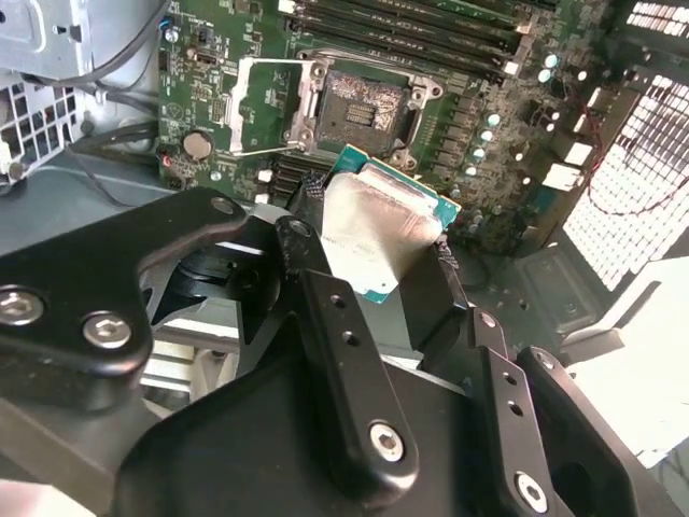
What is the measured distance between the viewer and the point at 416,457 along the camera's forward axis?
2.44 inches

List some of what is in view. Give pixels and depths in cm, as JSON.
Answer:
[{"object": "cpu cover", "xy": [264, 102], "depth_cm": 30.4}]

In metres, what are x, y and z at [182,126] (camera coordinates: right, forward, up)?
(-0.119, 0.315, 0.096)

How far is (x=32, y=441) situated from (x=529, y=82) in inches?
12.79

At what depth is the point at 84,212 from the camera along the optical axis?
295 millimetres

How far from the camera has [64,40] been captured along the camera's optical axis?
20.8 cm

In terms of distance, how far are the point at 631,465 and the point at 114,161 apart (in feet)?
1.243

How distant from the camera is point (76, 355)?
0.181 ft

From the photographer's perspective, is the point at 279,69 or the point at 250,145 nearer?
the point at 279,69

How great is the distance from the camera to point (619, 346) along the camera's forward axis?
0.237m

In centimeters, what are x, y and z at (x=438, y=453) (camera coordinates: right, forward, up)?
(1.6, 7.2, -3.4)

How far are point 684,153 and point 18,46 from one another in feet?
1.140

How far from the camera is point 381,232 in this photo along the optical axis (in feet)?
0.480

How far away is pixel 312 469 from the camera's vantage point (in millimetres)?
61

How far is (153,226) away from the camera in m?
0.084

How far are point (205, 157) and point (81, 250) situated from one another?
0.897 ft

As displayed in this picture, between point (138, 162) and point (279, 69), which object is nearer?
point (279, 69)

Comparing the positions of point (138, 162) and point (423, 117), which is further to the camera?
point (138, 162)
